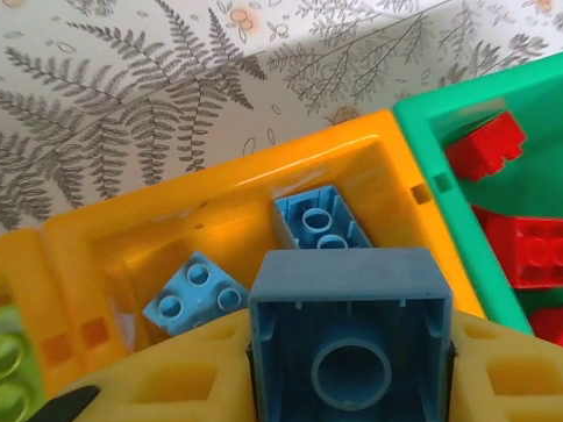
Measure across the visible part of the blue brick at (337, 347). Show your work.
True span ≈ 3.2 cm
Endpoints: (251, 347), (453, 347)
Span in the image = 453 − 251 = 202 px
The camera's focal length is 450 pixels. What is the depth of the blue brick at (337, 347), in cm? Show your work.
Distance from the camera = focal length × true span / span in the image = 450 × 3.2 / 202 = 7.1 cm
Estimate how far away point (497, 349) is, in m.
0.072
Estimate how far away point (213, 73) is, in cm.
23.6
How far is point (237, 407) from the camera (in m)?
0.060
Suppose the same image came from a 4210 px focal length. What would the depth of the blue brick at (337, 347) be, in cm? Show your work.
Distance from the camera = focal length × true span / span in the image = 4210 × 3.2 / 202 = 66.7 cm
